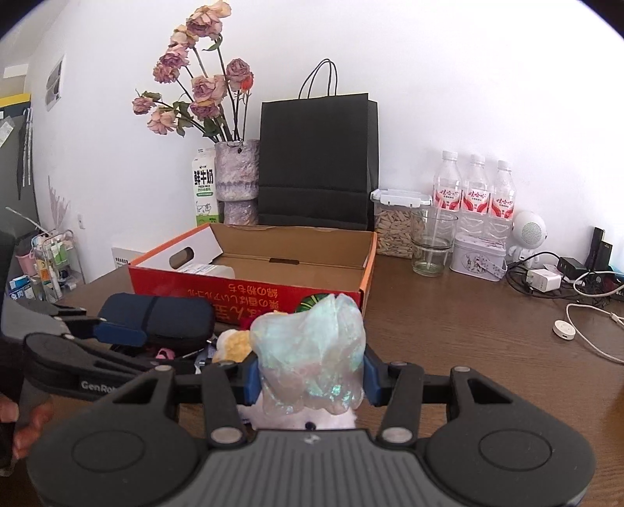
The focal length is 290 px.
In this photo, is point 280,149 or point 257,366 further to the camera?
point 280,149

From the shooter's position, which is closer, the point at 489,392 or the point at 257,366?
the point at 489,392

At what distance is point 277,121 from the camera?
1.833 ft

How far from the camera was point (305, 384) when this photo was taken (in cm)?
11.2

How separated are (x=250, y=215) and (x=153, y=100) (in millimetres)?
431

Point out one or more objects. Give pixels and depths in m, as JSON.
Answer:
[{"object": "yellow-and-white plush sheep", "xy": [234, 343], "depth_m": 0.201}, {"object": "crumpled iridescent plastic wrapper", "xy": [310, 353], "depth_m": 0.112}]

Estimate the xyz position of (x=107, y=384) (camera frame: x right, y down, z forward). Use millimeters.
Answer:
(-109, 54, 119)

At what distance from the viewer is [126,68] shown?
0.759m

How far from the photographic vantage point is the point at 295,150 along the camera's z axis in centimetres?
56.7

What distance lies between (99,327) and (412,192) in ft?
1.998

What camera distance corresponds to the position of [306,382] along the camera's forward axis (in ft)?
0.368

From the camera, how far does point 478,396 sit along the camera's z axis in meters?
0.075

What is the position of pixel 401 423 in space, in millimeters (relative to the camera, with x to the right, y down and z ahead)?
(21, 34, 61)

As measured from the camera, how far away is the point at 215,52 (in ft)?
2.034

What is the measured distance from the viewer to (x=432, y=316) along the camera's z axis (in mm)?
373

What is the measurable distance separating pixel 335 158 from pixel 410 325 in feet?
1.181

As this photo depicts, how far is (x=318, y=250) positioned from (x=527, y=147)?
1.710 ft
